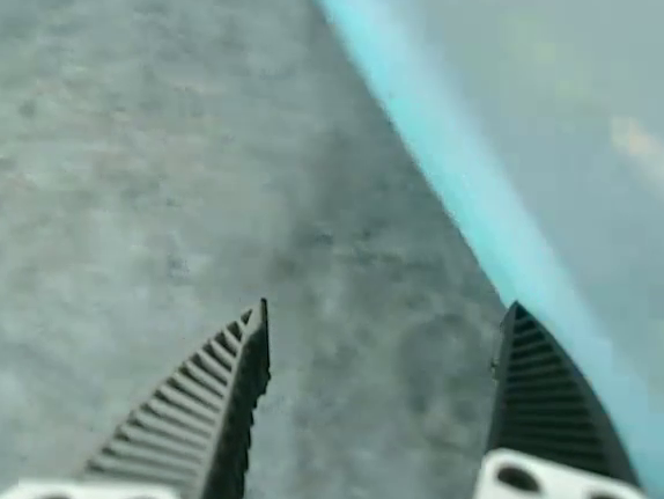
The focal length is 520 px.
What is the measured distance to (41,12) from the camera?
177mm

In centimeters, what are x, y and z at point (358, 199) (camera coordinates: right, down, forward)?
(0.8, -1.6, 16.8)

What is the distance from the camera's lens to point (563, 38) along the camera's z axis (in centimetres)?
16.5

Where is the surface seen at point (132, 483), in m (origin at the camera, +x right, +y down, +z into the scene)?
(-0.030, 0.035, 0.079)

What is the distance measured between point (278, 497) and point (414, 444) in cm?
4.5

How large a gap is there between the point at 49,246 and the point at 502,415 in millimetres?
146

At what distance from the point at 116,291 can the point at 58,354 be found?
0.088 feet

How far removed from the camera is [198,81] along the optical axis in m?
0.173

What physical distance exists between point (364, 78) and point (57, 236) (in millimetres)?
112

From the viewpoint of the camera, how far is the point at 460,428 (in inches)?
6.38

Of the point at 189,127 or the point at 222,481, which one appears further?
the point at 189,127

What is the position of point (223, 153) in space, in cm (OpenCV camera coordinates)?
(-3.5, -3.1, 17.1)

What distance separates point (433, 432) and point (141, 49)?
15.6 cm

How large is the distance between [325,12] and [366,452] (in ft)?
0.466

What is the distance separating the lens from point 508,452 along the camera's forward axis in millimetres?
84

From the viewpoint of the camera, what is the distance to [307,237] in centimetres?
16.8

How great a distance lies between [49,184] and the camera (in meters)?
0.171

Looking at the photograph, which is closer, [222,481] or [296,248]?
[222,481]

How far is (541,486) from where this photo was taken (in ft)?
0.244

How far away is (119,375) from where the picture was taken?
0.166 meters

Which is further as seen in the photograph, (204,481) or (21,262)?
(21,262)
